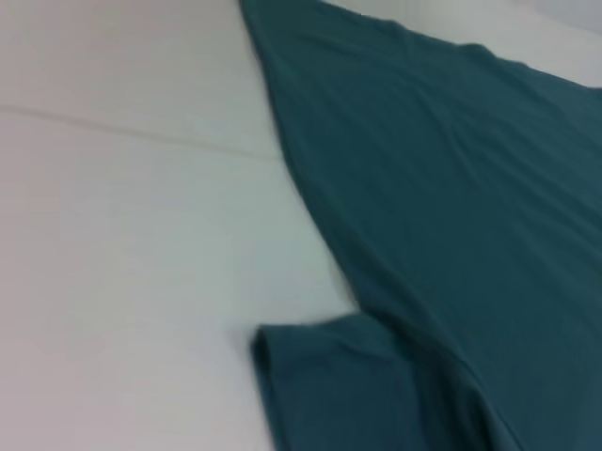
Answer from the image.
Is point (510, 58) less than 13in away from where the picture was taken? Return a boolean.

False

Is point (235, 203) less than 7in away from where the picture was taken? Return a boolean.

False

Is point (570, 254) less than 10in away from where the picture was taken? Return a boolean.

False

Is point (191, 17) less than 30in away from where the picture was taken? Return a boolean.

True

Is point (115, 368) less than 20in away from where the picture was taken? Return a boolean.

True

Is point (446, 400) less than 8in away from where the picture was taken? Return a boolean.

False

